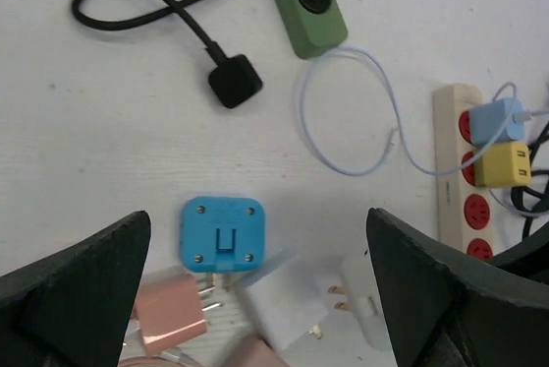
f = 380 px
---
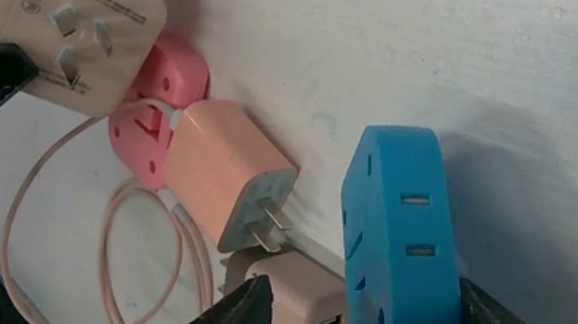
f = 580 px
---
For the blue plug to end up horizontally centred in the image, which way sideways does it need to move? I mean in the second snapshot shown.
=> left
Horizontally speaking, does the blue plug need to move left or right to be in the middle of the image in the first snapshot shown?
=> left
